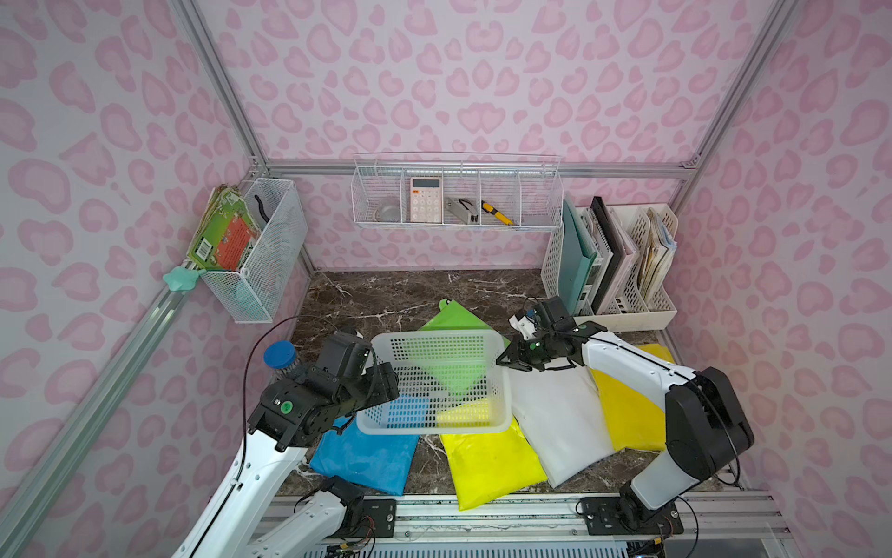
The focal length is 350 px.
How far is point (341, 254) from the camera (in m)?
1.227
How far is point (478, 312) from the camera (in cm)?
111.2
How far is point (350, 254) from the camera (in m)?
1.228
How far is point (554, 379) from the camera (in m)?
0.923
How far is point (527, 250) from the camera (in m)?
1.226
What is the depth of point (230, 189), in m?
0.721
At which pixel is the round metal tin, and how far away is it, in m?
(385, 213), 0.953 m
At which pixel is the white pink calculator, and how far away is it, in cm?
(426, 196), 96.6 cm
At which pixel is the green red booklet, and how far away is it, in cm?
(228, 228), 74.5 cm
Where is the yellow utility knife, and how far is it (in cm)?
(485, 206), 100.7 cm
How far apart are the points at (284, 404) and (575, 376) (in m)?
0.730
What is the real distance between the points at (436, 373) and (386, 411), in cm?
16.1
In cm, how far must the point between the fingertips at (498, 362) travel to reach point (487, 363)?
9.1
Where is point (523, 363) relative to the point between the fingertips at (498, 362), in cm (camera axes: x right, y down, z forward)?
4.6, -1.3, -8.8
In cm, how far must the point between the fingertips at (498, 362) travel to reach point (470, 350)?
10.5
